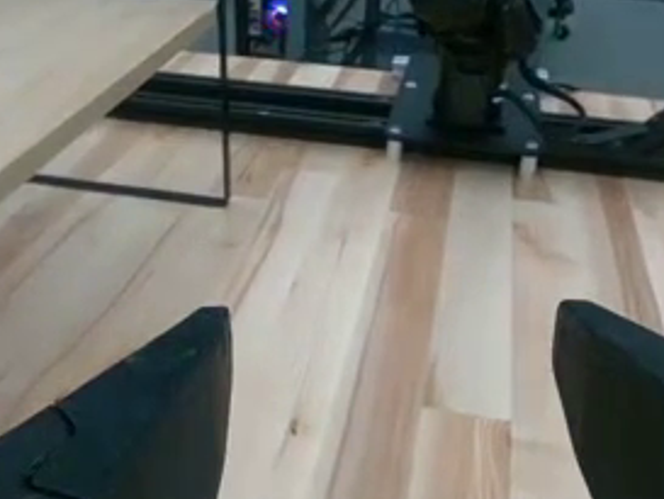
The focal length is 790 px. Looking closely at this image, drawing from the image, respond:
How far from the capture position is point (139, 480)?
0.071 meters

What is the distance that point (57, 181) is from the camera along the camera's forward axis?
0.581 metres

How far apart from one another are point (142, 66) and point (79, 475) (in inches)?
13.66

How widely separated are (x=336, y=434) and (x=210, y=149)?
12.78 inches

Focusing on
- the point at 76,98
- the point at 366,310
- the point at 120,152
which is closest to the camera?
the point at 76,98

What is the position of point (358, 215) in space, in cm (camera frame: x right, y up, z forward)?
(1.9, 2.5, 55.8)

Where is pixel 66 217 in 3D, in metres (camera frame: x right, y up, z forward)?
(-0.182, 0.022, 0.537)

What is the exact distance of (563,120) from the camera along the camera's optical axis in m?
0.667

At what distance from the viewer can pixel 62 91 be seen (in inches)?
13.58

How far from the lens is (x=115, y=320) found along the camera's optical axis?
44.5cm

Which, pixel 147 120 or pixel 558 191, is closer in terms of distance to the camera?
pixel 558 191

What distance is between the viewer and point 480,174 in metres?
0.623

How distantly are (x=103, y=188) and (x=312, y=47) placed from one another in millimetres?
1792

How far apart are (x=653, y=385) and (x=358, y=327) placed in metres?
0.372

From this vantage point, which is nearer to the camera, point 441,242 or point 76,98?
point 76,98

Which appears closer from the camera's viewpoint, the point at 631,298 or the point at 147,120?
the point at 631,298

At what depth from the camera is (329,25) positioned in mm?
2613

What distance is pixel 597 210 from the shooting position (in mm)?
580

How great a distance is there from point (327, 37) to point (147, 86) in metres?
1.869

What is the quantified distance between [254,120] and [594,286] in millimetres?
316

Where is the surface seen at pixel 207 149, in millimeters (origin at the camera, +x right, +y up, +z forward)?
(-101, 82, 637)

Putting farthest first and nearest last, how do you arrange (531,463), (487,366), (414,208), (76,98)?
(414,208) → (487,366) → (531,463) → (76,98)

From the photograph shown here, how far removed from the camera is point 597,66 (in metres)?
2.917
